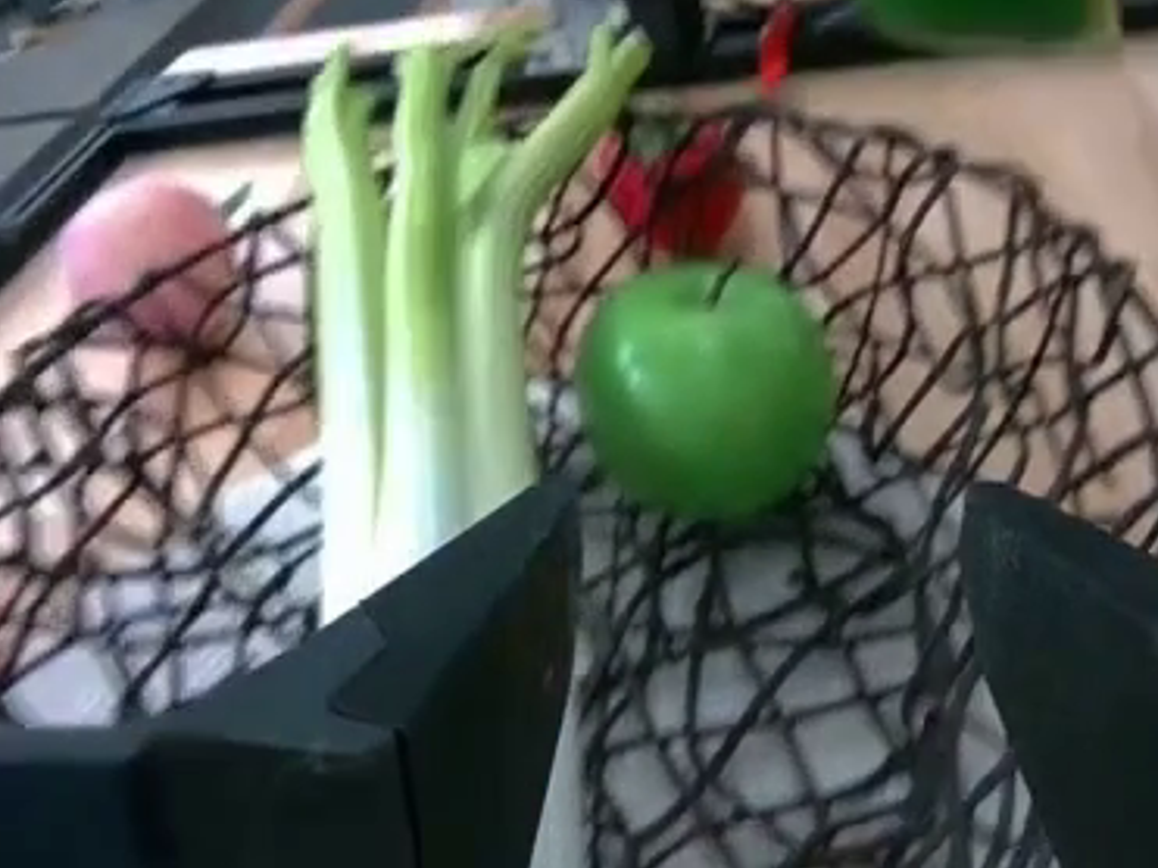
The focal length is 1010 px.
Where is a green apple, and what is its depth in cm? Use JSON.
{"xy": [706, 363], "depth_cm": 28.8}
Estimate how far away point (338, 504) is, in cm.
23.1
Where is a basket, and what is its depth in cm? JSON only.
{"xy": [794, 757], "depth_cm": 26.6}
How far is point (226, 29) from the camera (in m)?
3.111
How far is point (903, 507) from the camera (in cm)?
32.4
